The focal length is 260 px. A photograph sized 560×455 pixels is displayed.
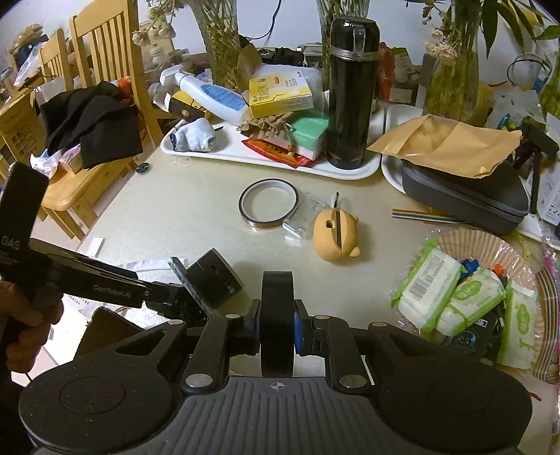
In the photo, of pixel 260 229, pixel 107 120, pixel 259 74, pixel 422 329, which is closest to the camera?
pixel 422 329

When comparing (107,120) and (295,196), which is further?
(107,120)

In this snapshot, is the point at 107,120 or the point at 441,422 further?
the point at 107,120

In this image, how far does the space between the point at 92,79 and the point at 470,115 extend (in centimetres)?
118.0

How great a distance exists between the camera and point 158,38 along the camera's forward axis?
246 millimetres

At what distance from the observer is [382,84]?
2.033 feet

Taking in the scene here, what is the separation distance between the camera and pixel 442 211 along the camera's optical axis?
1.019 feet

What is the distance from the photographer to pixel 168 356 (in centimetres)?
6.7

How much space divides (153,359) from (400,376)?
0.066 m

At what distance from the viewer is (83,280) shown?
150 millimetres

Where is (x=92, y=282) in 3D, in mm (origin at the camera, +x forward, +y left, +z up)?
(156, 136, -29)

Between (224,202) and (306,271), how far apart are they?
170 mm

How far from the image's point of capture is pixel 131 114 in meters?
0.612

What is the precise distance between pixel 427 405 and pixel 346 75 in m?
0.351

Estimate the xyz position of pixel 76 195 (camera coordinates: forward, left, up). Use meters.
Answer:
(0.513, 0.507, 0.120)

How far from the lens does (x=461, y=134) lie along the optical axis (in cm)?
26.0

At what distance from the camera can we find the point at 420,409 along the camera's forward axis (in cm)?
4.3

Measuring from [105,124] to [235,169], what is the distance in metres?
0.476

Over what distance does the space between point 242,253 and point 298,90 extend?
26.9cm

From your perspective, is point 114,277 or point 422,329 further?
point 422,329

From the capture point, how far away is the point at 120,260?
1.177 feet

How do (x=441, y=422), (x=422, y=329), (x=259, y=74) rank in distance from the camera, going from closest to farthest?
(x=441, y=422) → (x=422, y=329) → (x=259, y=74)

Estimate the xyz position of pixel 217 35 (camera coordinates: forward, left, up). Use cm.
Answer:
(40.5, 12.4, 42.8)
